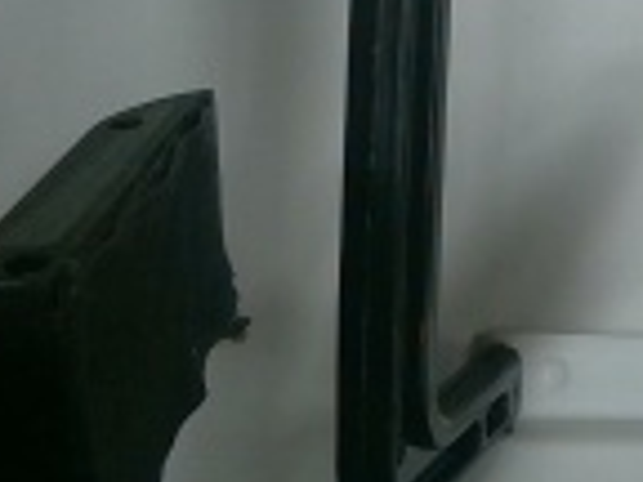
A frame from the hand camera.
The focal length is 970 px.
Q: Which lies at a shorter distance from the camera: the spot at pixel (323,359) or the spot at pixel (395,296)?
A: Going with the spot at pixel (395,296).
Q: Is the spot at pixel (15,243) nearer to the camera than the spot at pixel (471,73), or the other way round?
A: the spot at pixel (15,243)
Q: Next: the spot at pixel (234,234) or the spot at pixel (417,412), which is closer to the camera?
A: The spot at pixel (417,412) sits closer.
Q: The spot at pixel (234,234) to the spot at pixel (471,73), how far?
A: roughly 0.043 m
Q: From where this photo was taken, how far away is the spot at pixel (288,171)?
A: Around 0.145 m.
Q: Judging from the image, how far is the spot at pixel (323,359) from the spot at pixel (288,171)?
A: That's roughly 0.029 m.
